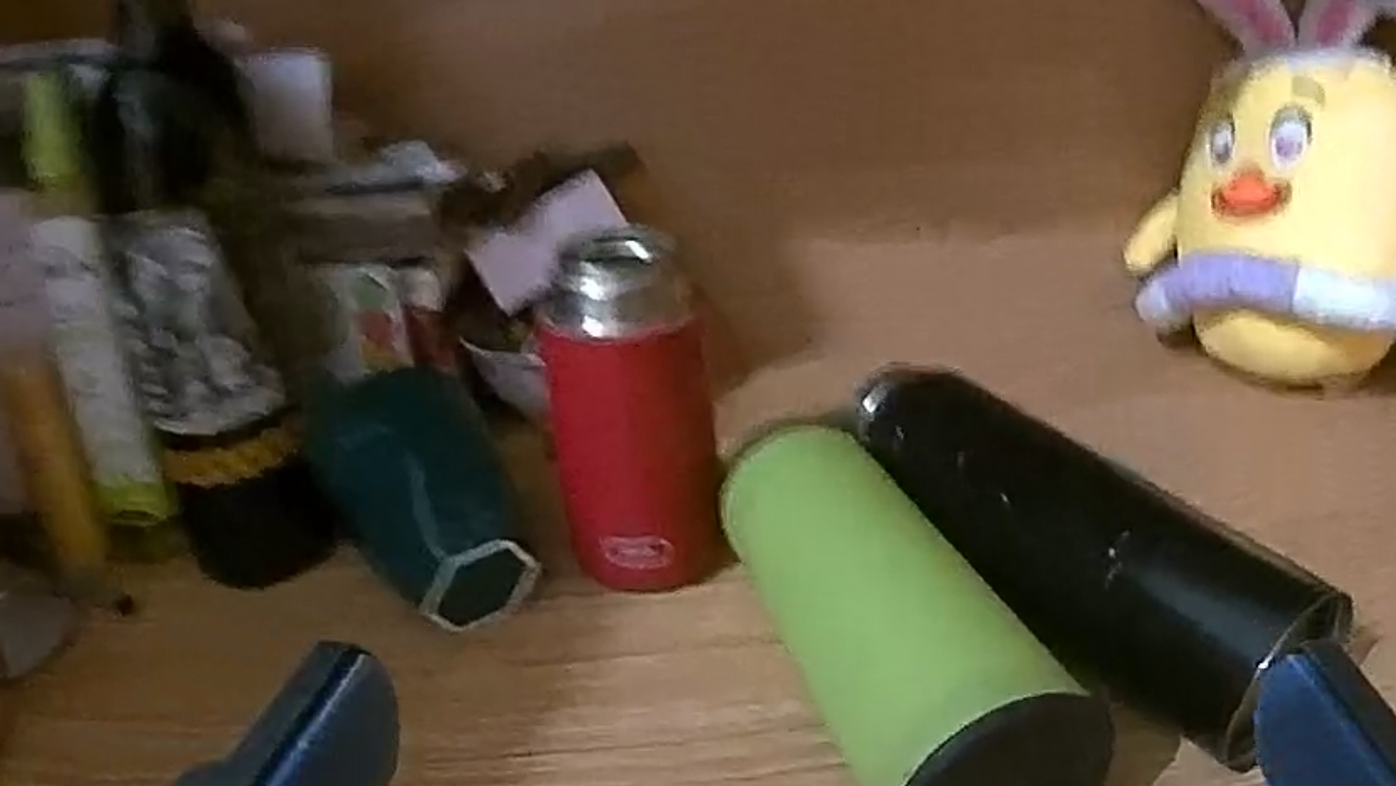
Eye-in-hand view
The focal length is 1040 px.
Q: Given the green cup at <964, 731> and the red flask at <619, 322>, return the one farther from the camera.
A: the red flask
Q: I'm wondering whether the red flask at <619, 322> is less wide than 2.8 cm. Answer yes or no.
A: no
Q: Looking at this picture, how long is the red flask at <619, 322>?
A: 13.4 cm
Q: Check which of the wine bottle at <170, 132> and the yellow plush chick at <1311, 199> is farther from the camera.
A: the yellow plush chick
